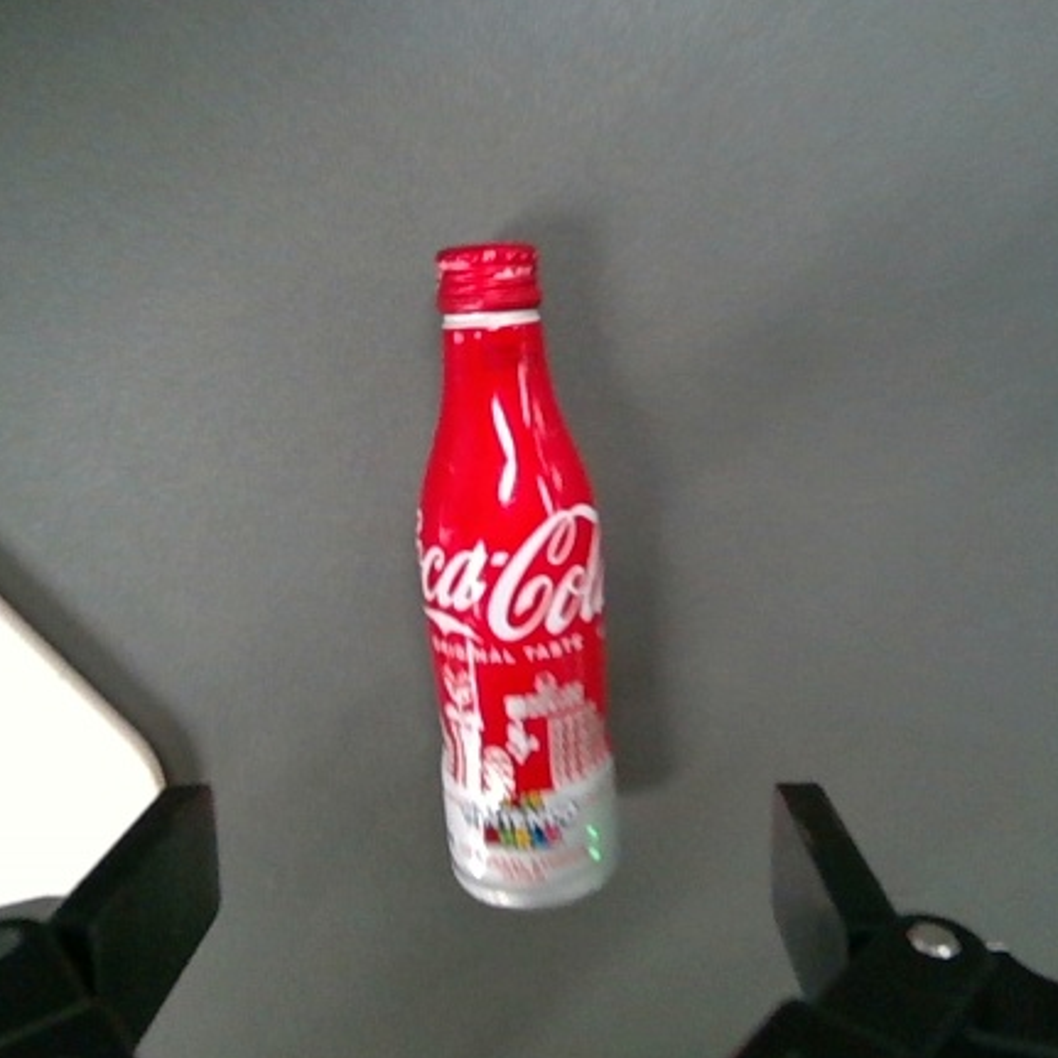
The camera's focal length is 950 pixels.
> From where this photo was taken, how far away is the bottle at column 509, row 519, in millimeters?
239 mm.
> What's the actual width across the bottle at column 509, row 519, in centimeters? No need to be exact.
5 cm.
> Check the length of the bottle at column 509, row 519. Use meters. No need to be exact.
0.18 m.
